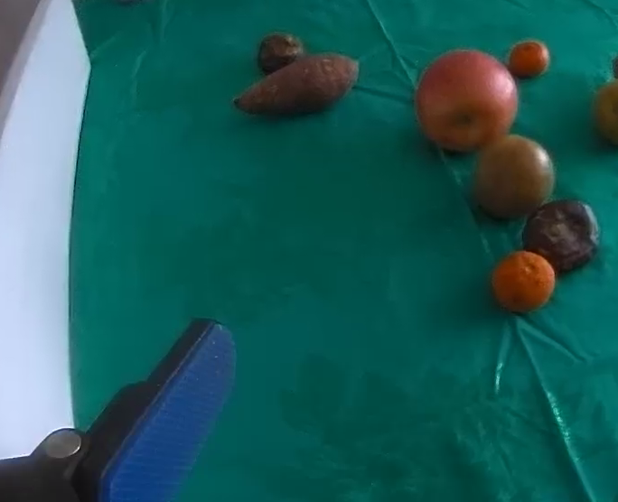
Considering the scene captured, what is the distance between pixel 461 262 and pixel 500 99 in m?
0.107

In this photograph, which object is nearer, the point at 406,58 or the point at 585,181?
the point at 585,181

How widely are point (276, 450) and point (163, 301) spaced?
4.35 inches

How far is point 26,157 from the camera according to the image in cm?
29.9

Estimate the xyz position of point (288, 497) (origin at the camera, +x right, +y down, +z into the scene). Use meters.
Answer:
(-0.015, 0.111, 0.235)

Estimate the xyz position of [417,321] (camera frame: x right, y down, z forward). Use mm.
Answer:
(55, 37, 283)

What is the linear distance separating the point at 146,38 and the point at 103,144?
0.169 metres

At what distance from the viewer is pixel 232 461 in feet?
0.814

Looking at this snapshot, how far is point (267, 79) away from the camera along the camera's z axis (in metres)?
0.394

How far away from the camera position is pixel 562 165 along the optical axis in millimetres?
343

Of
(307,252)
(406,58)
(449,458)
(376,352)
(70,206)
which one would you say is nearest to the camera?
(449,458)

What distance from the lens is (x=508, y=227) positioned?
0.314 metres

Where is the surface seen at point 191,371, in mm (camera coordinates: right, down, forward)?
(-23, 23, 105)

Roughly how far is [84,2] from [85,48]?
13.9 centimetres

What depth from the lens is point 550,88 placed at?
0.401 meters

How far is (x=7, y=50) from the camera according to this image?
1.435 ft

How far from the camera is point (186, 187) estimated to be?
0.372 metres

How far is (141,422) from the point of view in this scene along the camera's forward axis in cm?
8.7

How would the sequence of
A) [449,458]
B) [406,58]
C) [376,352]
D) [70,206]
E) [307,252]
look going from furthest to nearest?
[406,58] → [70,206] → [307,252] → [376,352] → [449,458]

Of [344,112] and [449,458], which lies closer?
[449,458]

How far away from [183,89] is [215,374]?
0.384 metres

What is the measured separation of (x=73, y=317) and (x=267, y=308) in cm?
12.1
